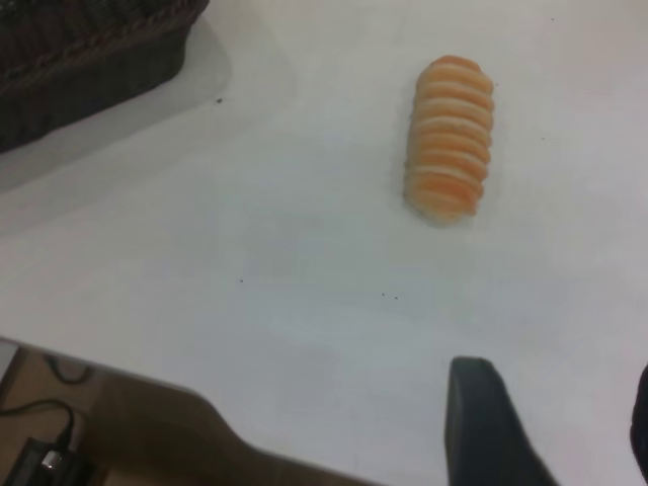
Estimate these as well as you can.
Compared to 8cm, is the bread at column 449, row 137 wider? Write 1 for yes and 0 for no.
0
